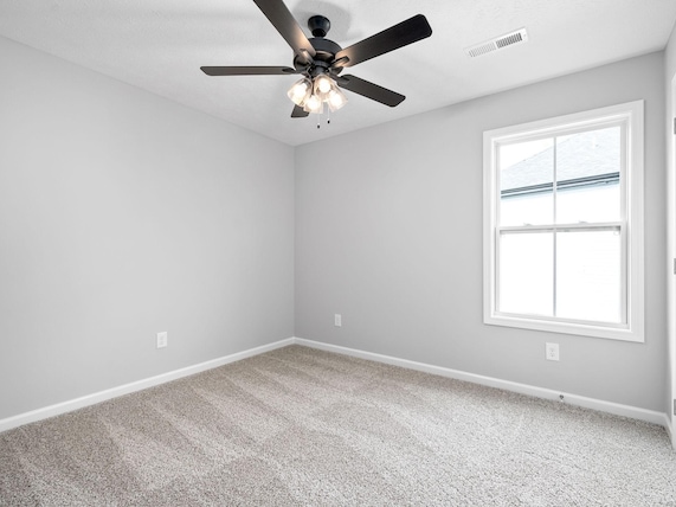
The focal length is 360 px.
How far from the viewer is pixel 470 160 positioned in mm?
3088

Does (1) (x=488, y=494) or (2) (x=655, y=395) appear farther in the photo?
(2) (x=655, y=395)

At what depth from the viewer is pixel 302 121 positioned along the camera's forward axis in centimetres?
356

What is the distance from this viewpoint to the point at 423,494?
167 cm

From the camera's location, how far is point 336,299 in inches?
159

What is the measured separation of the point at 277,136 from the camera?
13.3ft

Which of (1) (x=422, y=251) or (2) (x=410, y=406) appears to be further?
(1) (x=422, y=251)

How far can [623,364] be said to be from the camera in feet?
7.93

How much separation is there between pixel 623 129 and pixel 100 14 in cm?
344

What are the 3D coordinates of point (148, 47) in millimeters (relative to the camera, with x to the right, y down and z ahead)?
(-1248, -1357, 2385)

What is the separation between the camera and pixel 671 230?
2.10 metres

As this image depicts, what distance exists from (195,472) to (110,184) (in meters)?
2.17

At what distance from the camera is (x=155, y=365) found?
3.09 meters

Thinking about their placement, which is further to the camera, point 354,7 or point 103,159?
point 103,159

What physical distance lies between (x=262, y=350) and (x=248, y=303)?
561mm

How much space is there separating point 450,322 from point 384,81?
2137 millimetres

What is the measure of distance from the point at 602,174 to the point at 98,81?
3.82 metres

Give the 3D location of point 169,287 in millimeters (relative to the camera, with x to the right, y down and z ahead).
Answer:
(-1483, 298, 3190)

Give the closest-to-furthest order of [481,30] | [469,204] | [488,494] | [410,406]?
[488,494], [481,30], [410,406], [469,204]

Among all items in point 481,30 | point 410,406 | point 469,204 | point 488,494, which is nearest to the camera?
point 488,494

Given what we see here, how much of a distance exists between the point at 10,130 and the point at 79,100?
0.50 meters

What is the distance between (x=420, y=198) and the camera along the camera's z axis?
11.1ft

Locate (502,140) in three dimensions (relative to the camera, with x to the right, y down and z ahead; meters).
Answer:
(1.40, -0.96, 2.97)
